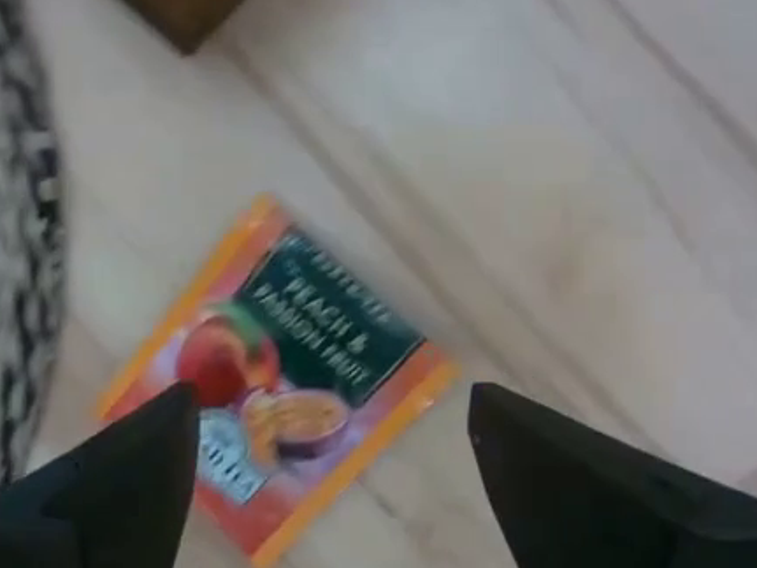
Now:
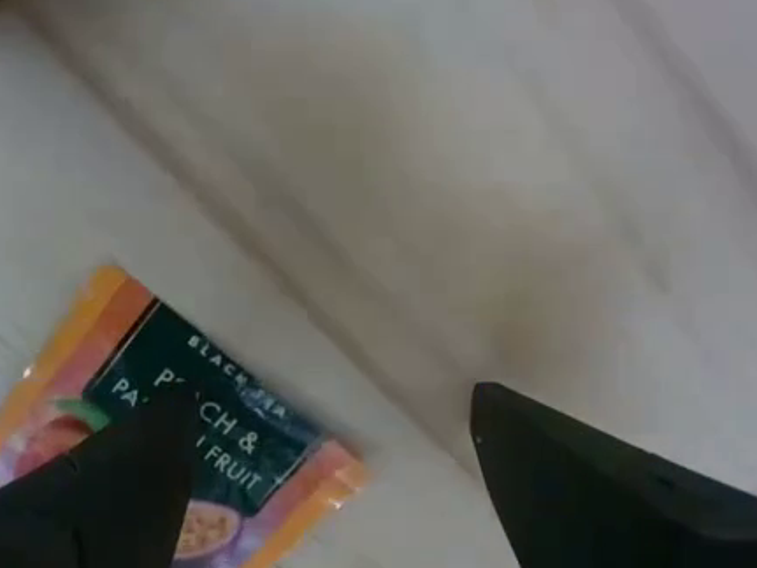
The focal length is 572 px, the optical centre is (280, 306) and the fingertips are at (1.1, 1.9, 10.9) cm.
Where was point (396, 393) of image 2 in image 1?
[467, 316]
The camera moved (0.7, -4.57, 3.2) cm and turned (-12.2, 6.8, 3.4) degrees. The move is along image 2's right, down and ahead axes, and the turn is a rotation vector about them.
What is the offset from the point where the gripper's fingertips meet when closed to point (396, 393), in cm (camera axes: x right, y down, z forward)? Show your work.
Same point in image 1: (467, 316)
Lens distortion: small
Without the rotation = (467, 316) rotated by (12.2, -6.8, -3.4) degrees = (394, 185)
Parallax in y = 185 - 393 = -208 px
Pixels from centre = 185 - 306 = -121 px
Depth = (focal length * move down - pixels from centre * move ahead) / parallax = (572 * (-4.57) - (-121) * 3.2) / (-208) = (-2614.04 - (-387.2)) / (-208) = -2226.84 / (-208) = 10.7 cm
Right of the camera = (x - centre x) * depth / focal length = (396 - 280) * 10.7 / 572 = 2.2 cm
Down from the camera = (y - centre y) * depth / focal length = (393 - 306) * 10.7 / 572 = 1.6 cm
Offset = (right, down, depth) - fingertips = (2.2, 1.6, 10.7) - (1.1, 1.9, 10.9) = (1.1, -0.3, -0.2) cm
Between the fingers? yes
